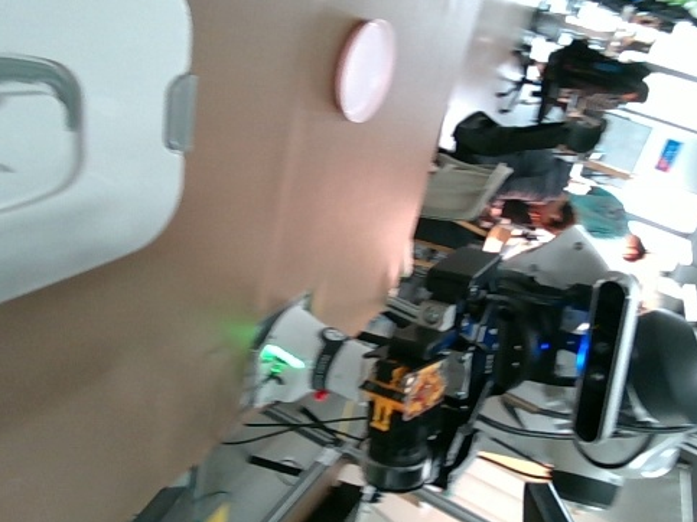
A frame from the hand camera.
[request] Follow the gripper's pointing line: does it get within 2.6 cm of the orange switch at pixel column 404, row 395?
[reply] yes
